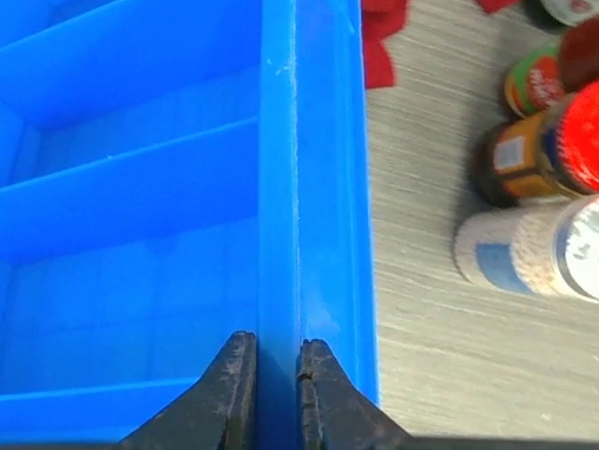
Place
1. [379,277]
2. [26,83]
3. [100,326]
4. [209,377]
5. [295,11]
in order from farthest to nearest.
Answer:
[379,277] > [26,83] > [100,326] > [295,11] > [209,377]

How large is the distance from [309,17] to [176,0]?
0.216 ft

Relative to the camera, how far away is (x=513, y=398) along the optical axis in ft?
1.55

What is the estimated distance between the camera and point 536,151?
1.238ft

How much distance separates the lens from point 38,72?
0.26 m

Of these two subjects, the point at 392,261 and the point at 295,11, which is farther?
the point at 392,261

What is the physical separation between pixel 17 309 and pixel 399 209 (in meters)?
0.30

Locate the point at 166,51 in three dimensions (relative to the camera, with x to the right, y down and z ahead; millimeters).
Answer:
(-54, -70, 247)

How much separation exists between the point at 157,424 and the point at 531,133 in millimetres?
355

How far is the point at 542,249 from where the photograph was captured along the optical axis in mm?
346

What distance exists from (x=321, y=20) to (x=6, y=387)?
18.0cm

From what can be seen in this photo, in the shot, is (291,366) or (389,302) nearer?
(291,366)

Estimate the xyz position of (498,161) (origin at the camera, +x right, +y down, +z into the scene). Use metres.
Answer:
(0.139, -0.044, 0.426)

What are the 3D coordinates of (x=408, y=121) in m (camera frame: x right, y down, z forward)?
(0.084, -0.079, 0.470)

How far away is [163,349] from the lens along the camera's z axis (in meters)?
0.21

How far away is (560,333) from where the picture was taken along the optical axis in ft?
1.58

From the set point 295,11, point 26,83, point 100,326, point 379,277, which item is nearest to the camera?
point 295,11

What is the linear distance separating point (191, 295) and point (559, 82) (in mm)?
307

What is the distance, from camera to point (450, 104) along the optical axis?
1.557 ft

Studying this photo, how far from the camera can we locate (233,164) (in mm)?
190

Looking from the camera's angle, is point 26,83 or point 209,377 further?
point 26,83

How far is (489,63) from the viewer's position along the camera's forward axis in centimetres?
48.0

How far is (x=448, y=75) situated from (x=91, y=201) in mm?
340
